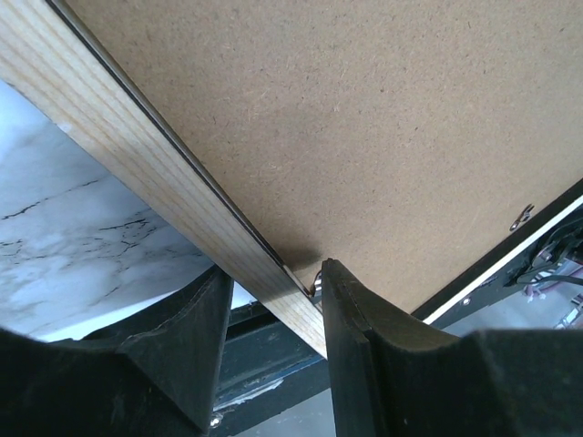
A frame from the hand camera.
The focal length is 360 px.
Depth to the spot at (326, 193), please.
0.138 m

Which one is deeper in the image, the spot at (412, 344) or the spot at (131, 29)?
The spot at (131, 29)

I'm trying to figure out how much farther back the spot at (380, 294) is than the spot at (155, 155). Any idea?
0.128 m

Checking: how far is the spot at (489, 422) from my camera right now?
0.030 m

